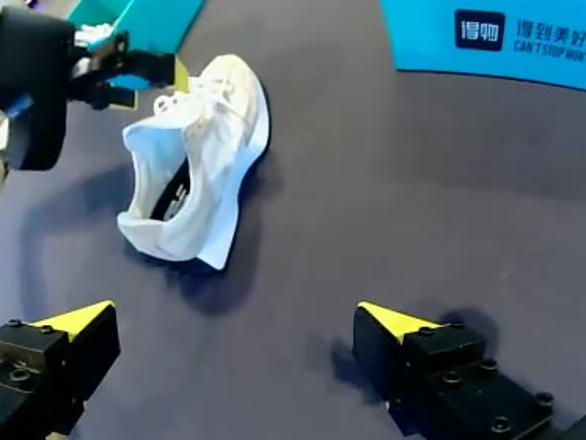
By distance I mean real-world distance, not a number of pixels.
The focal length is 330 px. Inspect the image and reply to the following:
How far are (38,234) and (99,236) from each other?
22.7 cm

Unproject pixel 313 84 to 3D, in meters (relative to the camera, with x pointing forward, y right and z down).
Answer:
(0.405, 0.031, -0.175)

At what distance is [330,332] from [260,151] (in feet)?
0.722

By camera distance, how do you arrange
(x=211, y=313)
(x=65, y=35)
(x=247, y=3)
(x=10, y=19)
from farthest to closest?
(x=247, y=3) > (x=211, y=313) > (x=65, y=35) > (x=10, y=19)

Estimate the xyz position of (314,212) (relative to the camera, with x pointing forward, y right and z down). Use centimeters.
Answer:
(35.1, 2.3, -0.7)

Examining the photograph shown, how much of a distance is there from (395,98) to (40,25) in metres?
0.360

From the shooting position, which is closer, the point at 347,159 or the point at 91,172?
the point at 347,159

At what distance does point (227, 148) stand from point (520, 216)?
319 millimetres

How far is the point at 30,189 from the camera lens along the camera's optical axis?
60.8 cm

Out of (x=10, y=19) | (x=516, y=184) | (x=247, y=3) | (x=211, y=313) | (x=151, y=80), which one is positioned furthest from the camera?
(x=247, y=3)

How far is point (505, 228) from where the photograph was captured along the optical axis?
275 millimetres

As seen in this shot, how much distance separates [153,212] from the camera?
0.351m

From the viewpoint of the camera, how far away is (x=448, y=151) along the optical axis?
31.8cm

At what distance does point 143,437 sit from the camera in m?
0.325

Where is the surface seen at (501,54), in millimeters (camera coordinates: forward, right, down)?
(280, 242, -171)

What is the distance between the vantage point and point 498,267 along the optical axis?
0.880 ft

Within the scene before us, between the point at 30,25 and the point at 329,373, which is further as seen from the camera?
the point at 329,373

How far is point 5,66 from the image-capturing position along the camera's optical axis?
0.129 m

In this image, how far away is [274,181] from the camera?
379 millimetres

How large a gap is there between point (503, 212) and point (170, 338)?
1.281 ft

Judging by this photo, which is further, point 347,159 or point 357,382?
point 347,159

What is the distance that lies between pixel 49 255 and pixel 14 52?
495 mm

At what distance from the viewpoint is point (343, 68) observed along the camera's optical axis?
1.298 ft
